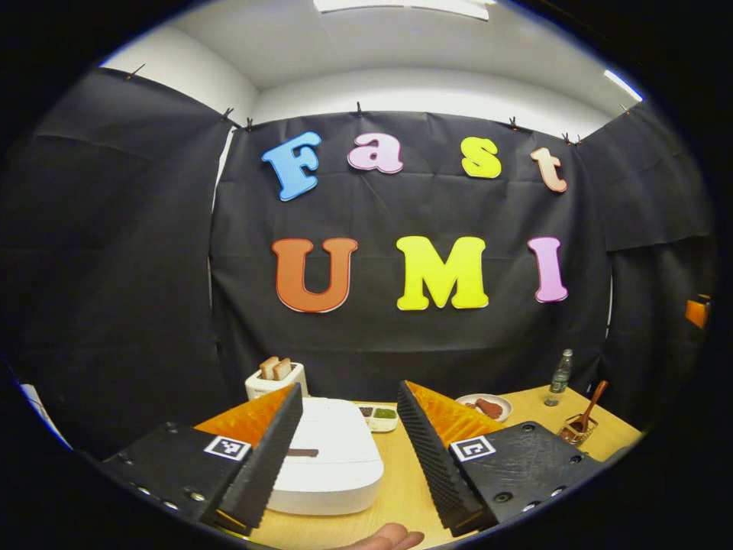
- From the camera's point of view, which is nearer: the white rice cooker at x=331, y=459 or the small divided dish at x=377, y=416? Reply in plain English.
- The closer one is the white rice cooker.
- Estimate the camera's range to the toaster at x=274, y=377. Reply in plain English.
- 56.7 cm, roughly.
- Guess how far the surface at x=538, y=283 is from the lens. Reply in plain English.
- Maybe 78.9 cm.
- How far off is the small divided dish at x=377, y=416 from the plate at x=483, y=405? Reply in plain English.
- About 34.3 cm.
- Which is further off, the plate at x=483, y=405 or the surface at x=544, y=305? Reply in plain English.
- I'd go with the surface at x=544, y=305.
- the depth at the surface at x=423, y=237? Reply in plain English.
- Close to 87.4 cm.
- Please compute the straight-line distance between the toaster at x=274, y=377 and the surface at x=539, y=357. Reply in plain English.
- ~100.5 cm
